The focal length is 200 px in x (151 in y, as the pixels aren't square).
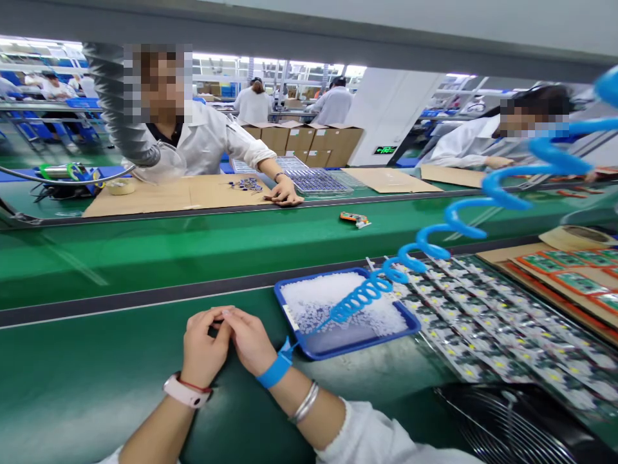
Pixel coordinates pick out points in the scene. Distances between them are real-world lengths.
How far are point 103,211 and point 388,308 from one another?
0.804 m

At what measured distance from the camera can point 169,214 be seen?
0.535 metres

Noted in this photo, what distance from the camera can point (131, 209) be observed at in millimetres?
503

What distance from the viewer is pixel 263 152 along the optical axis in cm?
79.4

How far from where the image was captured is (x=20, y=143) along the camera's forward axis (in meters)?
1.944

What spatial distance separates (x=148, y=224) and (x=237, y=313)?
497mm

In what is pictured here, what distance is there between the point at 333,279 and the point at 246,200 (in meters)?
0.439

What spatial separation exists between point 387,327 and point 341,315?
8.0 cm

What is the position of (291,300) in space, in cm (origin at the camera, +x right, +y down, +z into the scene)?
(-3.5, 17.4, 39.3)

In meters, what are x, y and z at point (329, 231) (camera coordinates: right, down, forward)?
(0.056, 0.000, 0.659)

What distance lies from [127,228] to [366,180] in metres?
1.051

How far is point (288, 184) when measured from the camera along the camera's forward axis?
740 mm

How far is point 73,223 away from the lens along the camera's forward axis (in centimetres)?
42.7

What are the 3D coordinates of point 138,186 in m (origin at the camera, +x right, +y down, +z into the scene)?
(-0.642, -0.234, 0.622)

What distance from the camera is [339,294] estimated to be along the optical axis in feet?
1.426

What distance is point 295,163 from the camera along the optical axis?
5.112 ft

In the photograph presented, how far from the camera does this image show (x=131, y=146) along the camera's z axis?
354 mm
